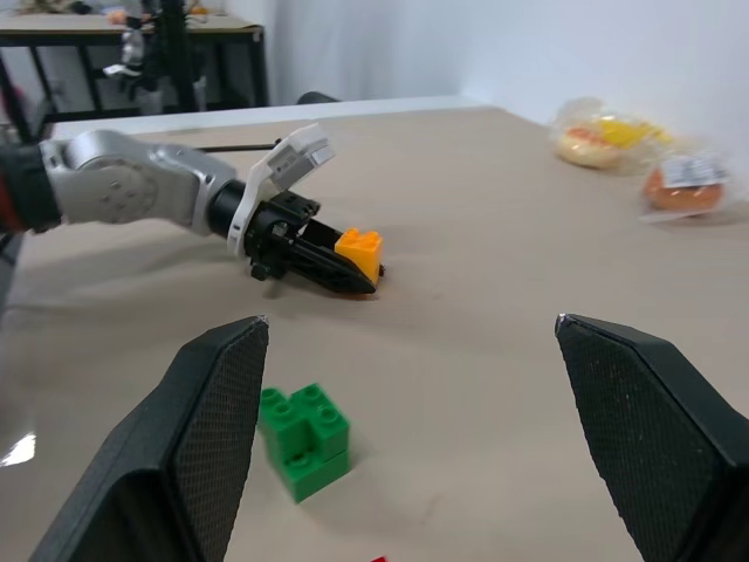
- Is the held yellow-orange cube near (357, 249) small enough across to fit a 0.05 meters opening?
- yes
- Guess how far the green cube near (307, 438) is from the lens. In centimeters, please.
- ~21.2 centimeters
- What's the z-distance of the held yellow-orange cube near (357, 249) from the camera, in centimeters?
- ~34.8 centimeters
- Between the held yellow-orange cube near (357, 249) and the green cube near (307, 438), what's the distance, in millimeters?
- ~167 millimeters
